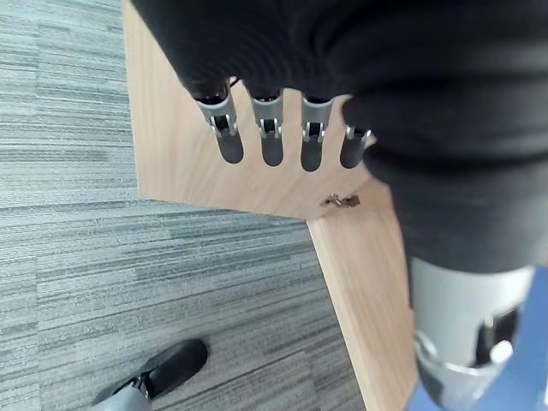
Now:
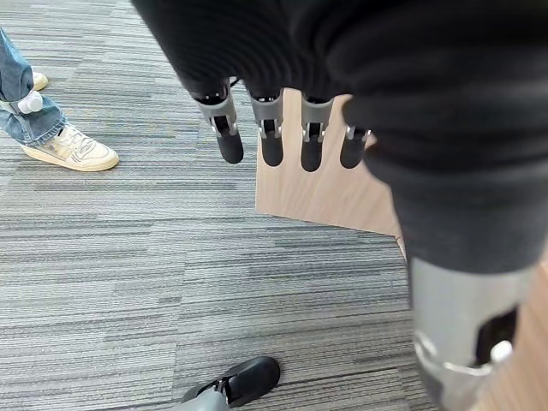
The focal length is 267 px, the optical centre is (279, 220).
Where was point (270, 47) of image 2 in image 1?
on the gripper
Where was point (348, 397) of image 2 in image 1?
[259, 391]
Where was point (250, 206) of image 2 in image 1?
[131, 186]
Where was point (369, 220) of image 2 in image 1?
[279, 204]
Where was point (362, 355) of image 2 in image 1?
[273, 345]
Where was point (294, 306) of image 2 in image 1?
[199, 308]
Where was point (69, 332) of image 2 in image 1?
out of view
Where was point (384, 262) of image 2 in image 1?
[294, 245]
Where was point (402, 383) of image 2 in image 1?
[308, 362]
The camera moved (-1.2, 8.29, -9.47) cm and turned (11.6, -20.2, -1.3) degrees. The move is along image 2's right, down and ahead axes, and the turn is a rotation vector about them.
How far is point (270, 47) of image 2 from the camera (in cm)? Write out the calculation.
In image 1: it moves with the camera, so can't triangulate
Estimated depth ~ 6.8 cm
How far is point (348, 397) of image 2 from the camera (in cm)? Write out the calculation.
In image 1: (259, 391)
Lens distortion: small
With the camera's turn undone = (259, 391) rotated by (-11.6, 20.2, 1.3) degrees = (355, 490)
Shift in y = 490 - 397 = 93 px
Pixels from centre = 490 - 220 = 270 px
Depth = (focal length * move down - pixels from centre * move ahead) / shift = (267 * 8.29 - 270 * (-9.47)) / 93 = (2213.43 - (-2556.9)) / 93 = 4770.33 / 93 = 51.3 cm
